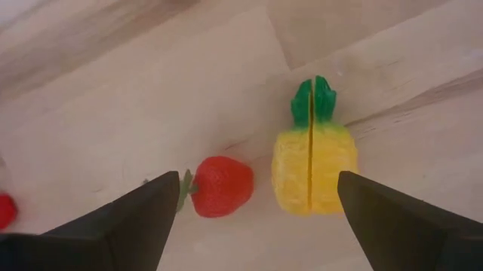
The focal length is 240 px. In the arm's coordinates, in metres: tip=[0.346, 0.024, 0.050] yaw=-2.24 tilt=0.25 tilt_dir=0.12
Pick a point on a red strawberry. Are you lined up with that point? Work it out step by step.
Red strawberry: at (221, 186)
Going straight down, the gripper lands at: (270, 146)
Offset right in the image ≈ -0.027 m
Offset up in the image ≈ -0.019 m
Image right, in the arm's axes = (cos(yaw), sin(yaw)) = (cos(-2.24), sin(-2.24)) = (-0.620, -0.784)
Image up, in the arm's axes = (-sin(yaw), cos(yaw)) = (0.784, -0.620)
Move = offset right · image right + offset up · image up = -0.027 · (-0.620, -0.784) + (-0.019) · (0.784, -0.620) = (0.002, 0.033) m
Target = tip + move = (0.346, 0.024) + (0.002, 0.033) = (0.348, 0.057) m
Distance to move = √(0.002² + 0.033²) = 0.033 m
Lined up (within 0.02 m)? 0.033 ≥ 0.02, so no
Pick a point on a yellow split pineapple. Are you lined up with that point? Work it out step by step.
Yellow split pineapple: at (313, 170)
Going straight down, the gripper lands at: (270, 146)
Offset right in the image ≈ 0.025 m
Offset up in the image ≈ -0.002 m
Image right, in the arm's axes = (cos(yaw), sin(yaw)) = (cos(-2.24), sin(-2.24)) = (-0.620, -0.784)
Image up, in the arm's axes = (-sin(yaw), cos(yaw)) = (0.784, -0.620)
Move = offset right · image right + offset up · image up = 0.025 · (-0.620, -0.784) + (-0.002) · (0.784, -0.620) = (-0.017, -0.018) m
Target = tip + move = (0.346, 0.024) + (-0.017, -0.018) = (0.329, 0.006) m
Distance to move = √((-0.017)² + (-0.018)²) = 0.025 m
Lined up (within 0.02 m)? 0.025 ≥ 0.02, so no
